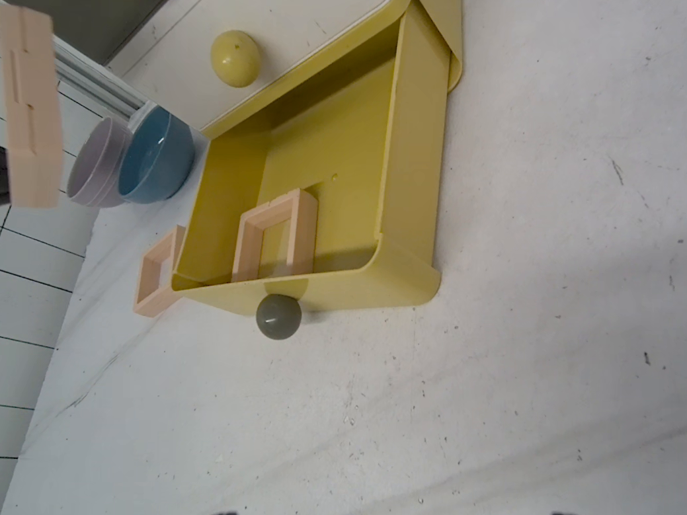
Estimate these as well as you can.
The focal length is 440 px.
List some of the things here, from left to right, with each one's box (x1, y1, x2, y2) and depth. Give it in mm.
1. light purple bowl: [66, 118, 132, 208], 542 mm
2. blue bowl: [118, 108, 196, 204], 482 mm

